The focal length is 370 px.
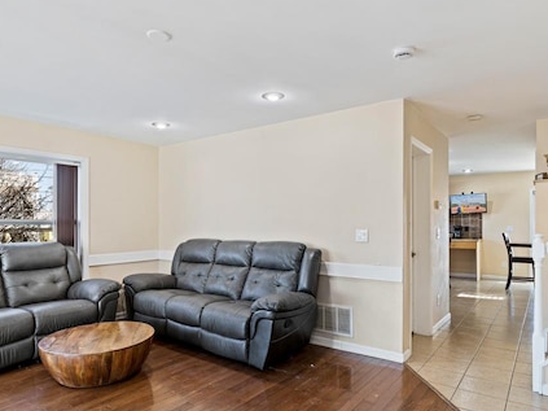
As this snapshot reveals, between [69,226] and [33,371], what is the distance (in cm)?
189

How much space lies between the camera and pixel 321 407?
8.31ft

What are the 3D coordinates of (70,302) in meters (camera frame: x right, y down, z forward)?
(-2.01, 0.96, 3.62)

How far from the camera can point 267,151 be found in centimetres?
439

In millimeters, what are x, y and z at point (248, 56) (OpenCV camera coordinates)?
(-180, -1011, 2592)

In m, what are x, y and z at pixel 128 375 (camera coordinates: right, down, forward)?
(-1.18, 1.38, 2.96)

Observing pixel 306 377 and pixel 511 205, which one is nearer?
pixel 306 377

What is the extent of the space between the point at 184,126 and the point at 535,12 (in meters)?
3.40

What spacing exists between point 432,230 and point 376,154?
1.28 m

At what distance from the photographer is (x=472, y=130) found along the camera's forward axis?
4.66m

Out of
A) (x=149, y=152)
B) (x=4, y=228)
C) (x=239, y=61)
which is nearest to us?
(x=239, y=61)

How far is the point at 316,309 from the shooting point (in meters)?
3.75

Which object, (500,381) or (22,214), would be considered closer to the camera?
(500,381)

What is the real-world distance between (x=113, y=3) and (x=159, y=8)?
0.23 metres

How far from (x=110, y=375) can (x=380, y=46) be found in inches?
120

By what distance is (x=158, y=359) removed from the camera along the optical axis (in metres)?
3.44

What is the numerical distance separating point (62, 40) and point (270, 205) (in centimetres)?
257

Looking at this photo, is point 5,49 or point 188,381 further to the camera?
point 188,381

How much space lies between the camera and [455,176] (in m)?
8.99

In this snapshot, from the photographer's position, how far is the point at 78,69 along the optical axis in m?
2.79

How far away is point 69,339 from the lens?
3.00 meters

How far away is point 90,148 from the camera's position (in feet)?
15.4

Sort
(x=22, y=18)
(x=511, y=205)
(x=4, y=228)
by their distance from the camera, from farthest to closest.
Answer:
(x=511, y=205) → (x=4, y=228) → (x=22, y=18)
